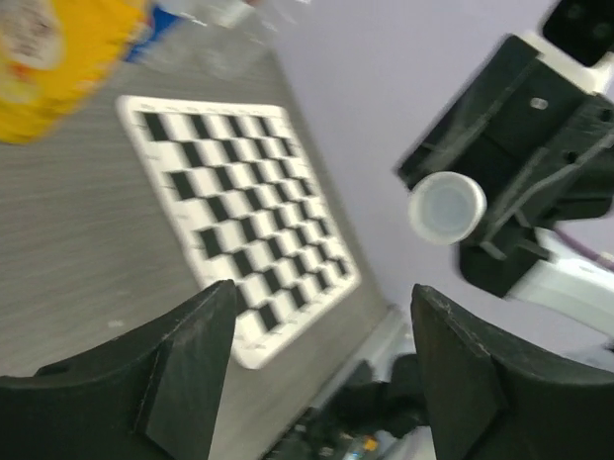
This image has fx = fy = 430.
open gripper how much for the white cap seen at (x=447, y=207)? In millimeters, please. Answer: About 29 mm.
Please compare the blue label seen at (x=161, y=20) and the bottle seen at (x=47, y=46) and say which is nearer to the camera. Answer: The bottle.
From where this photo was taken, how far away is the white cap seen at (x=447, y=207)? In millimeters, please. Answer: About 176 mm.
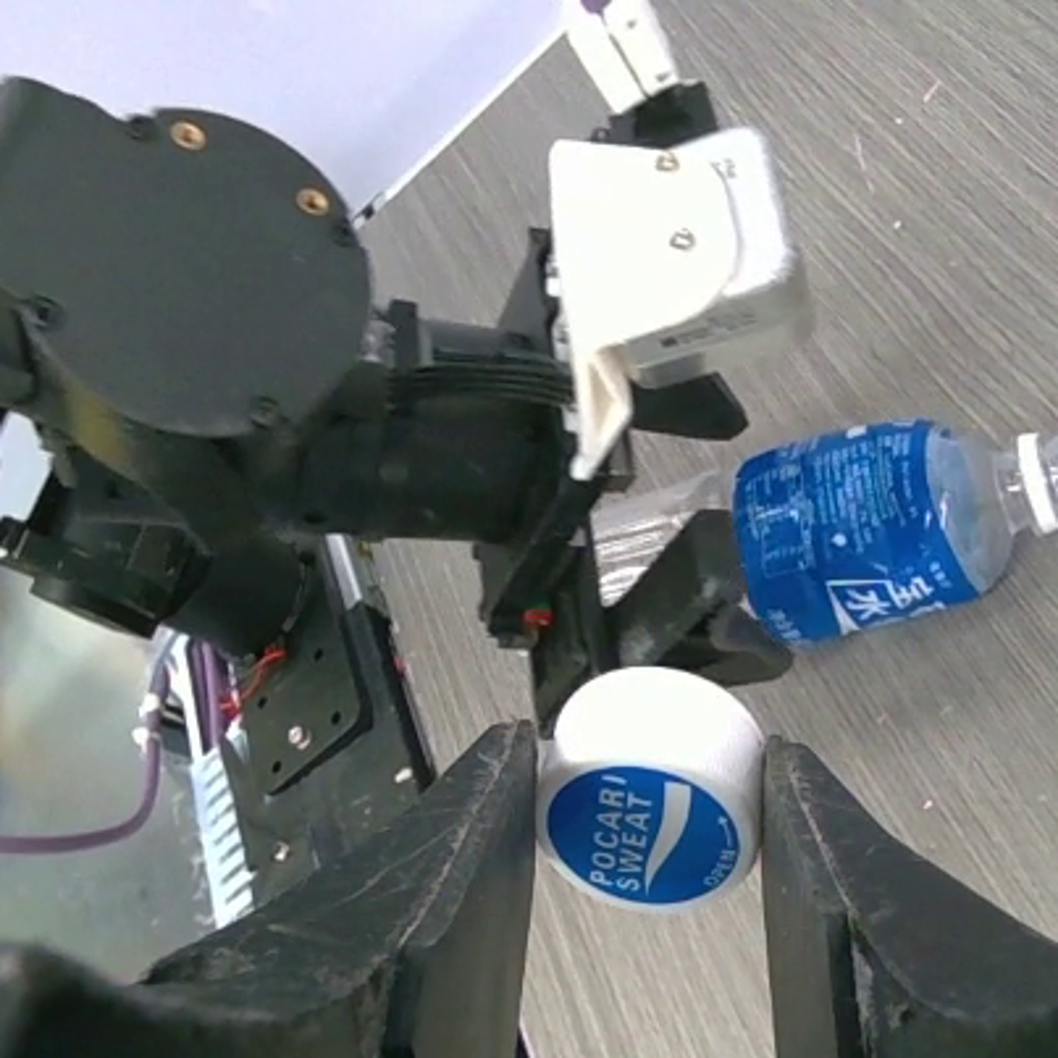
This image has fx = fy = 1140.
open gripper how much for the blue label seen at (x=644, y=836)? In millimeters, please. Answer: About 23 mm.
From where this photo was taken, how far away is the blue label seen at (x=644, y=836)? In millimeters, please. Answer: About 137 mm.
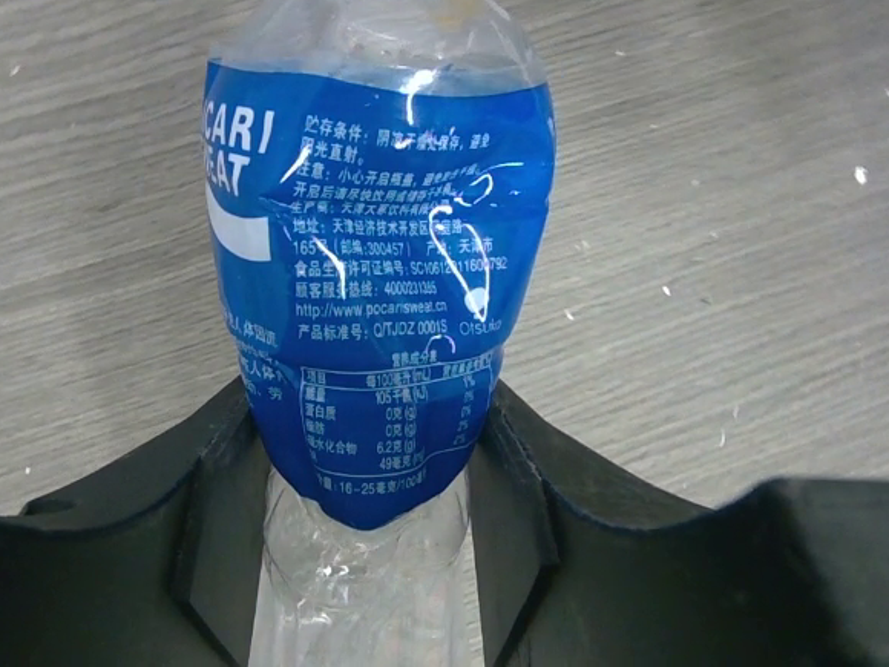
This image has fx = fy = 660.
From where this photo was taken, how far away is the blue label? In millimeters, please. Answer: About 92 mm.
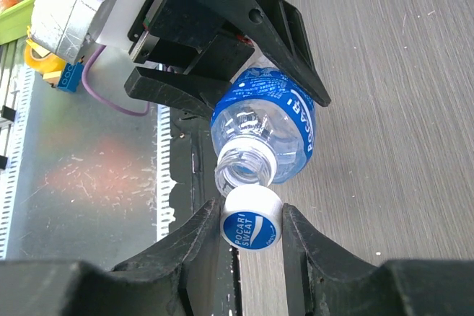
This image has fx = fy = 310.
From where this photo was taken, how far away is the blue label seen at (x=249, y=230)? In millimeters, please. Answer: About 138 mm.
